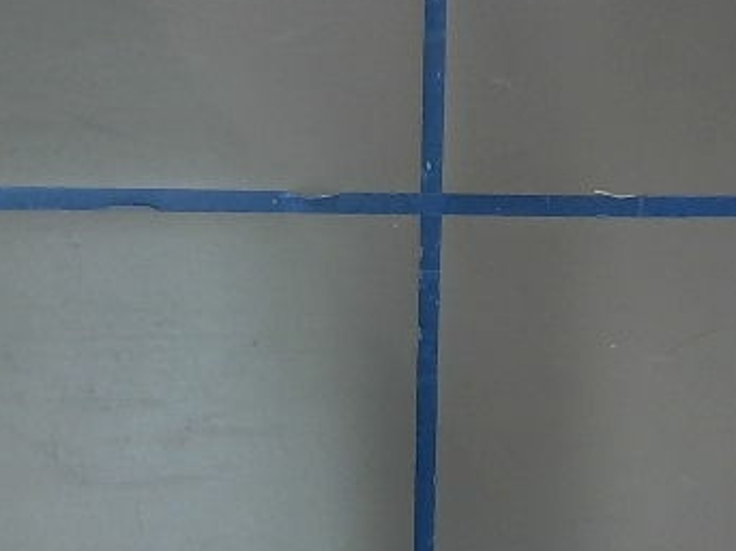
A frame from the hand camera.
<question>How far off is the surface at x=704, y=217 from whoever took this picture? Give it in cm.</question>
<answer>45.7 cm</answer>
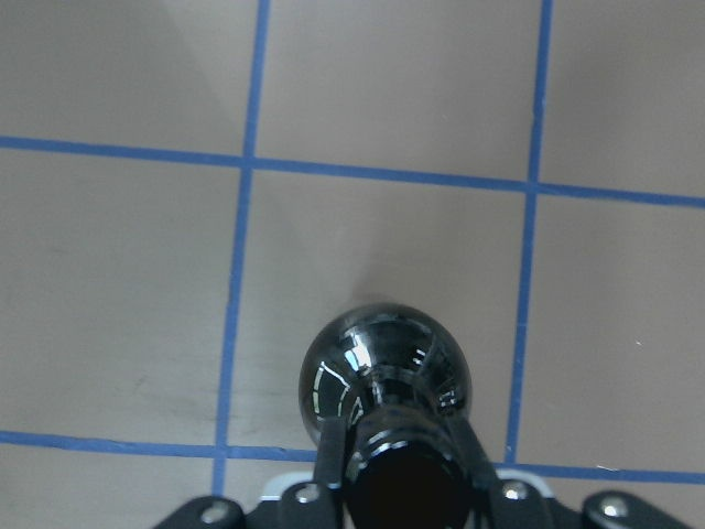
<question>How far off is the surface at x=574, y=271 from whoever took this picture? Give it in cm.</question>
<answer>43.5 cm</answer>
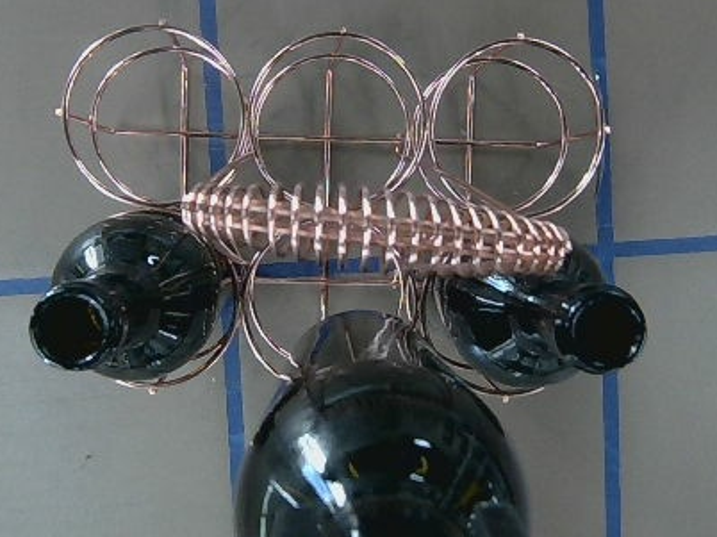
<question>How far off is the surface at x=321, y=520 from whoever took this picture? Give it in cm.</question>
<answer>15.9 cm</answer>
